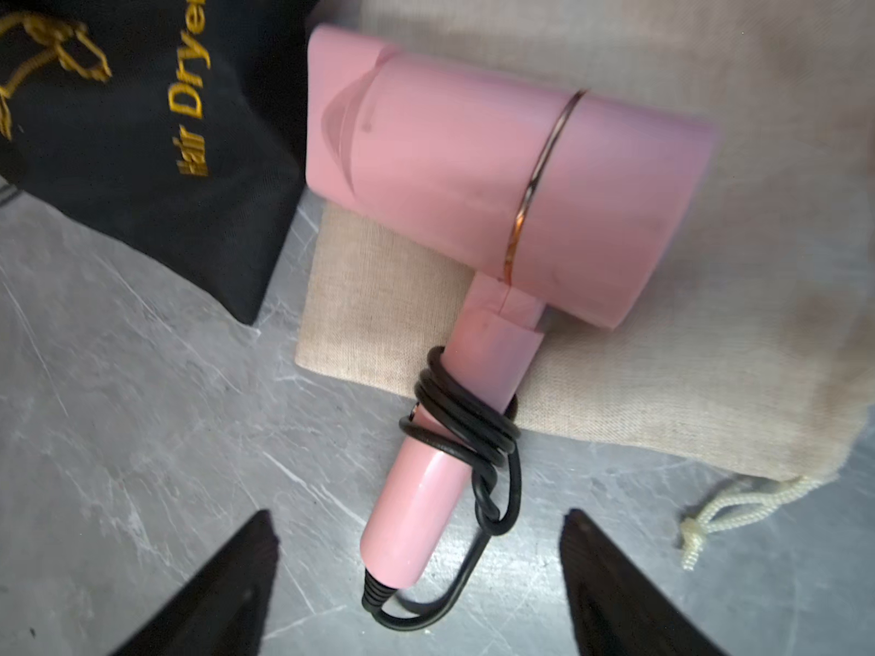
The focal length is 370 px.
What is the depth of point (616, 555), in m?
0.079
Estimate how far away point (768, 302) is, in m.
0.154
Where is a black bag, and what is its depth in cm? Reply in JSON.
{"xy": [132, 107], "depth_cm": 16.4}
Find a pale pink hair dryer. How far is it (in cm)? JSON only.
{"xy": [540, 183], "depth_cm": 11.0}
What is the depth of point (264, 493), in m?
0.216
